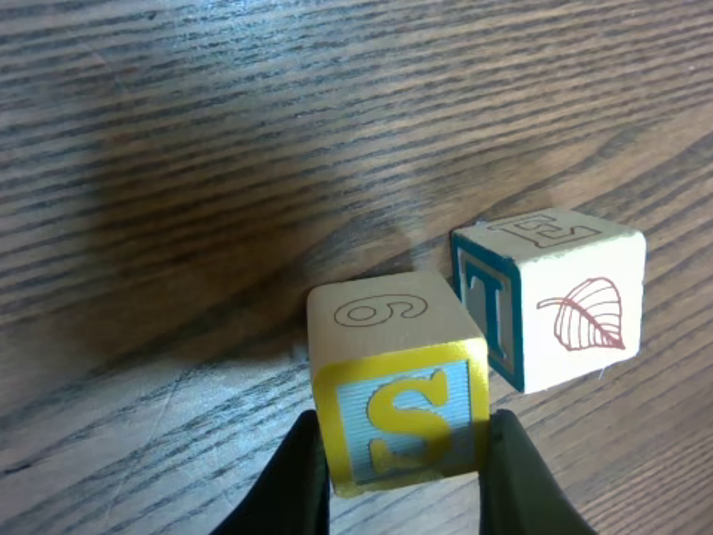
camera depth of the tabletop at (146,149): 3.6 in
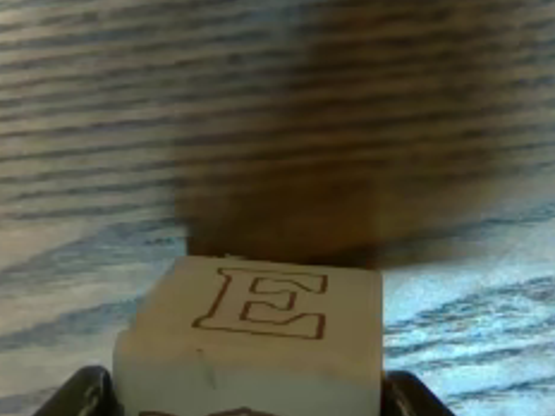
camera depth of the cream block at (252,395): 3.4 in
